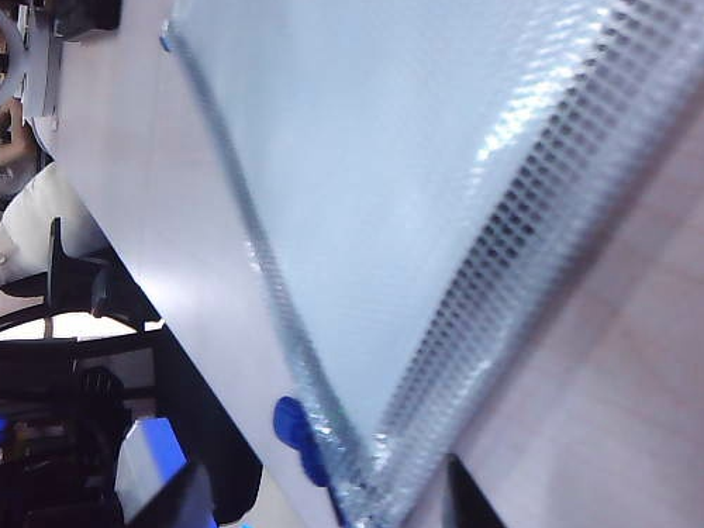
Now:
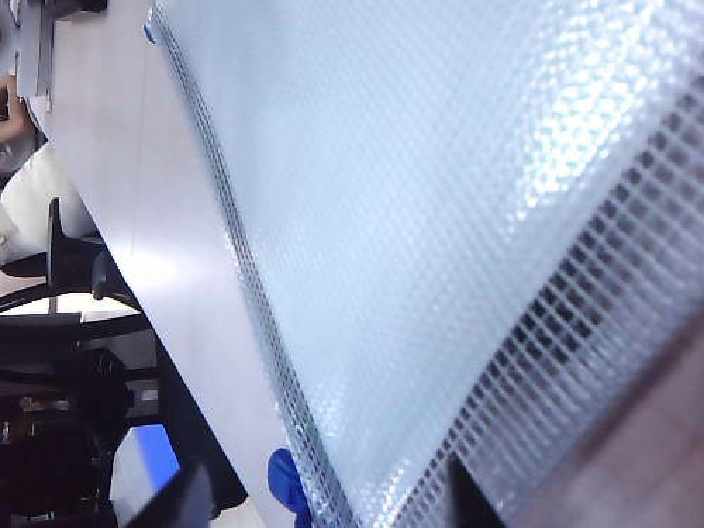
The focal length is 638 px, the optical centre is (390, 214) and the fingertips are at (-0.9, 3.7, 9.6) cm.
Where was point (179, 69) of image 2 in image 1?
[194, 75]
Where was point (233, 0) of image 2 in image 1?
[247, 7]
